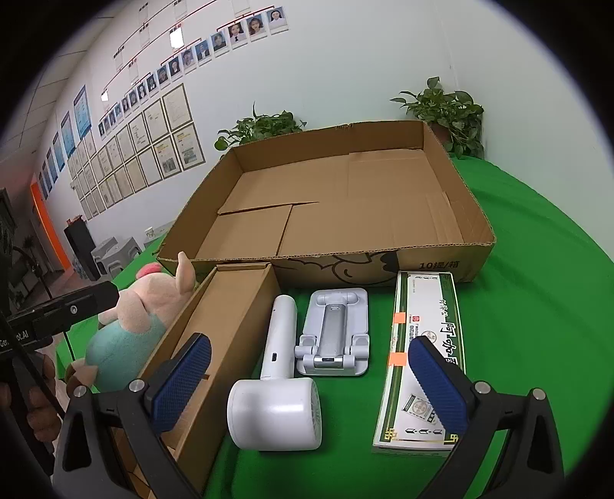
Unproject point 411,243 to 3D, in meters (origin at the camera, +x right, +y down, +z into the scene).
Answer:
(0.129, -0.030, 0.277)

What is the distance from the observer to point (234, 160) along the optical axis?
19.92 inches

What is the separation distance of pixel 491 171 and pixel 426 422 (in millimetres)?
796

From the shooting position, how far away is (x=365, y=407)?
156 mm

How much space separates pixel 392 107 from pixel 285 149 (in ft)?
2.84

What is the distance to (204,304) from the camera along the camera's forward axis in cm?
22.9

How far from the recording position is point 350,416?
15.3cm

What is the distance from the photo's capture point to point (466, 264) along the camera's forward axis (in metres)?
0.20

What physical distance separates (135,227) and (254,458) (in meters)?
2.63

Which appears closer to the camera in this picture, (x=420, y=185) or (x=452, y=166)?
(x=452, y=166)

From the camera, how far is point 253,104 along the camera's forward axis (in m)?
1.12

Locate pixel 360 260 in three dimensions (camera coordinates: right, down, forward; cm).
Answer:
(4.9, -0.6, 22.1)

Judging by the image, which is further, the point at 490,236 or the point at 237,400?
the point at 490,236

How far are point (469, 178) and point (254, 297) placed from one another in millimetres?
650

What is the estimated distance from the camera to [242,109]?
3.775 feet

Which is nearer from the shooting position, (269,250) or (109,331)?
(109,331)

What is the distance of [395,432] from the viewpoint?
10.6cm
